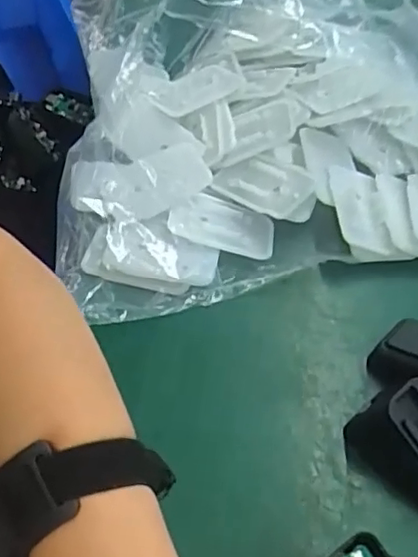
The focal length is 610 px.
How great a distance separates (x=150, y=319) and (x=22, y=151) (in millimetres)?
306

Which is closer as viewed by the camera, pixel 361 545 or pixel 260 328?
pixel 361 545

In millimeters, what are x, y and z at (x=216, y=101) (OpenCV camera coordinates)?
(5, -123, 436)

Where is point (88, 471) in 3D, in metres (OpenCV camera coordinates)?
(-0.048, 0.078, 0.240)

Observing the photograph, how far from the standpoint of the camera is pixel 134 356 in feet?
1.102

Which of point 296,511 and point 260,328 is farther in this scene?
point 260,328

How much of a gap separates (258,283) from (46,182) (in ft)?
0.972

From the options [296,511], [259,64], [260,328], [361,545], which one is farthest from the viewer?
[259,64]

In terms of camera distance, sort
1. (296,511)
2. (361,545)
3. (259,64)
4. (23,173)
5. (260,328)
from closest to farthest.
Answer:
(361,545)
(296,511)
(260,328)
(259,64)
(23,173)

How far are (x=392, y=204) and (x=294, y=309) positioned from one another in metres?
0.100

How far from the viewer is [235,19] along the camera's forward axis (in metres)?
0.437

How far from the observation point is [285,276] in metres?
0.383

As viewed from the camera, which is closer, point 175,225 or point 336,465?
point 336,465

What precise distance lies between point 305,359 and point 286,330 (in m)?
0.020

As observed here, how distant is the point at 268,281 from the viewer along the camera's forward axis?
0.380 m

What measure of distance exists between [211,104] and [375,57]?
11.4 cm

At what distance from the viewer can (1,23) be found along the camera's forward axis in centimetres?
84.8

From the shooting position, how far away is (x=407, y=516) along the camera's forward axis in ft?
1.003

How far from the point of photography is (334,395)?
34.1cm

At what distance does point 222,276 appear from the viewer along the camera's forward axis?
14.82 inches

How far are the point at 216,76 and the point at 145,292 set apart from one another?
0.591 ft

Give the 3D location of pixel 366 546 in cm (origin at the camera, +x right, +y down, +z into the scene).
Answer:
(6.7, 11.4, 26.0)

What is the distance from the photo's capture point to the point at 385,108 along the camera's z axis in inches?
16.85
